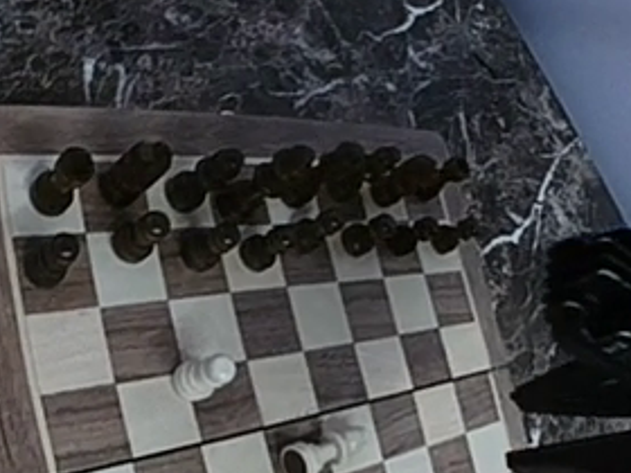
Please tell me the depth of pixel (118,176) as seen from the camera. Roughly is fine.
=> Approx. 29 centimetres
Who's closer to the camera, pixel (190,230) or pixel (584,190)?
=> Pixel (190,230)
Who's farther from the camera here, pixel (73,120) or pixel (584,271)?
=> Pixel (73,120)
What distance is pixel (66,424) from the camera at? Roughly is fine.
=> Approx. 26 centimetres
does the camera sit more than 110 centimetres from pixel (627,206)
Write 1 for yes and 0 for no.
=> 0
